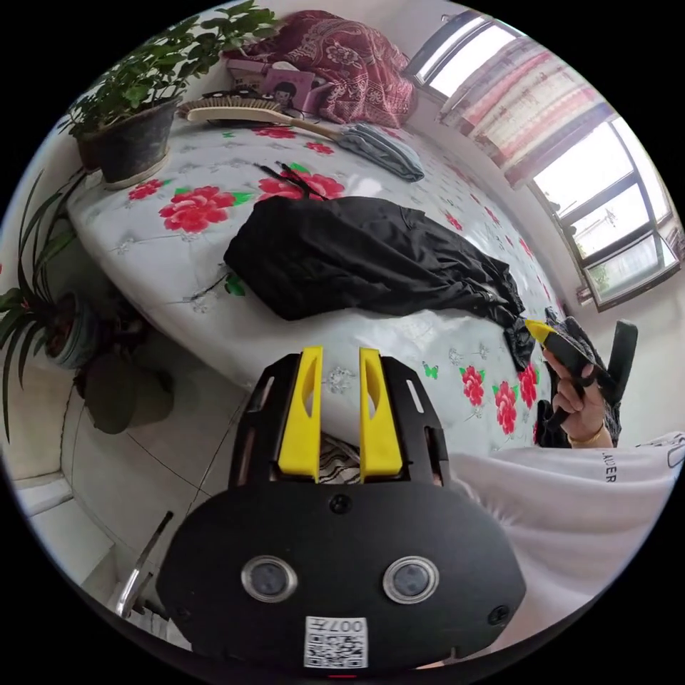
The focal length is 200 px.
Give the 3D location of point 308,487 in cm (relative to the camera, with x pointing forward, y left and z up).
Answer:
(4.9, 1.0, -4.1)

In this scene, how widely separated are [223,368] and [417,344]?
0.27 m

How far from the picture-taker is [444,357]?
315 mm

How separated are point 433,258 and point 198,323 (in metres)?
0.39

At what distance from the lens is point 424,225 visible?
0.37m

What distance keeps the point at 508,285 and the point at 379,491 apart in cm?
70.5

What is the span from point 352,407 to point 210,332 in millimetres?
182

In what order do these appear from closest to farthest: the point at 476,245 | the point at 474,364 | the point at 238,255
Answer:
the point at 238,255
the point at 474,364
the point at 476,245

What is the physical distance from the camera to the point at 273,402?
0.08 metres

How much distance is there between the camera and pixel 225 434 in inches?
30.86

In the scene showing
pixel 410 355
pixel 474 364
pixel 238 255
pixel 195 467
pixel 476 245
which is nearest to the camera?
pixel 238 255

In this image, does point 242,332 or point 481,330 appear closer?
point 242,332

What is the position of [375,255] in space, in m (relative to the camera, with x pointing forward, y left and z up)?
(0.254, -0.043, 0.124)

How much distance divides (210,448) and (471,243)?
1297 mm

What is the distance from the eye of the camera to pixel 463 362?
335mm

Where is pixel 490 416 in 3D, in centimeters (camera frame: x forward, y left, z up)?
(33.0, -30.0, -14.2)

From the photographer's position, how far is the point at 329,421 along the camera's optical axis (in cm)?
22.4

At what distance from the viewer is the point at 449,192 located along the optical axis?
62.1cm

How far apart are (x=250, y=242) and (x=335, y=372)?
17.6cm

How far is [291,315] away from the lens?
0.716 feet

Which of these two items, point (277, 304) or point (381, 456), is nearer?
point (381, 456)

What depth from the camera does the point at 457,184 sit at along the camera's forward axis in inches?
28.98

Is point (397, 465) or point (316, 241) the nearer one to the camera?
point (397, 465)
